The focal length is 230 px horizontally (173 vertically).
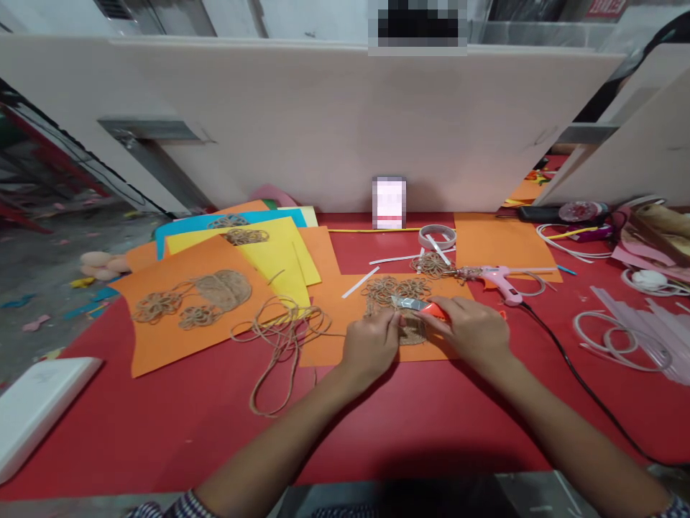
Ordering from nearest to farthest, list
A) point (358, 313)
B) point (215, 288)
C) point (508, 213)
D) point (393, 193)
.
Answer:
point (358, 313) < point (215, 288) < point (393, 193) < point (508, 213)

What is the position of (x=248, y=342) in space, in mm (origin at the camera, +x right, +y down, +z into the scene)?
(-145, 171, 383)

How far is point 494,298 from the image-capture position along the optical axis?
374mm

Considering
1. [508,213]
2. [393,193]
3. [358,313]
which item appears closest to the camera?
[358,313]

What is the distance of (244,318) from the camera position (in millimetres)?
405

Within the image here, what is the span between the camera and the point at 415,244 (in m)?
0.533

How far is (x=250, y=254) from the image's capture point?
46.5 centimetres

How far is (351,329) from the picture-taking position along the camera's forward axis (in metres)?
0.297

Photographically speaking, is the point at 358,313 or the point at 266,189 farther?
the point at 266,189

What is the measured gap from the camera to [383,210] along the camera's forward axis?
548 millimetres

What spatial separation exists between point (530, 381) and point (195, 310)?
506mm

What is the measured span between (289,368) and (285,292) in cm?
16.1

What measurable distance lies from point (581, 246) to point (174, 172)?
95.4 cm

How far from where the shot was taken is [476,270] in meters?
0.402

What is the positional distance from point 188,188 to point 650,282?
1.023m

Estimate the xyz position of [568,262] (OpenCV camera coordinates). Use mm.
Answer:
(494, 9, 419)

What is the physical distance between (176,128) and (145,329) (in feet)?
1.493

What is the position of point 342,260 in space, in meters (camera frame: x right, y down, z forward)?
(-0.002, 0.004, 0.494)

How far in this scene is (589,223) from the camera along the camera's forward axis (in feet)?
1.463

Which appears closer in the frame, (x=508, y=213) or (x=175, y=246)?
(x=175, y=246)

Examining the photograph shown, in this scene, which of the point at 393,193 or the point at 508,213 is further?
the point at 508,213

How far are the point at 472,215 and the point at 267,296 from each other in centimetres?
57.8

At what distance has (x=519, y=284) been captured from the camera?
15.38 inches
